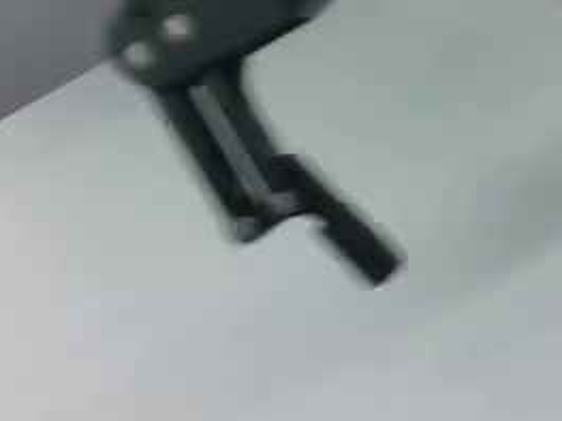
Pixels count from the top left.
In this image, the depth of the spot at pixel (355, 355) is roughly 459 mm.
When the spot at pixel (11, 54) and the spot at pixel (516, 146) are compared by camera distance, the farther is the spot at pixel (11, 54).
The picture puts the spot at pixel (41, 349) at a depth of 559 mm.
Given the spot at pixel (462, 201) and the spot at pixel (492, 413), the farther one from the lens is the spot at pixel (462, 201).
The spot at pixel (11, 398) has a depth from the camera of 541 mm.
